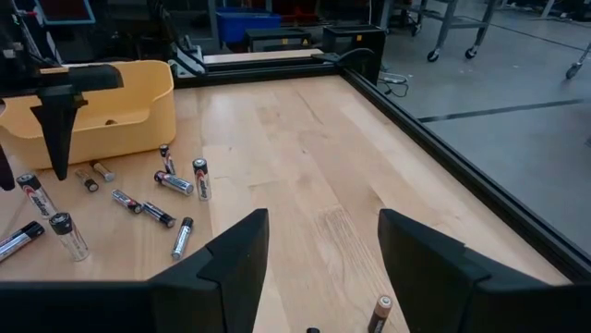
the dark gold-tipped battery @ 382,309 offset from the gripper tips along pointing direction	6.5 cm
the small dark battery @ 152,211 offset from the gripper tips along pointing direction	17.8 cm
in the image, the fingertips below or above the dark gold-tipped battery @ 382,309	above
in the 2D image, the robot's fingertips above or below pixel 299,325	above
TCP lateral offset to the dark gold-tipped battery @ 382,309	right by 4.9 cm
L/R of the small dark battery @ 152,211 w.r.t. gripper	left
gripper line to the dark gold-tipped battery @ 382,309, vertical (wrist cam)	down by 11.1 cm
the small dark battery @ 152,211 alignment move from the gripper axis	left by 16.1 cm / down by 9.5 cm
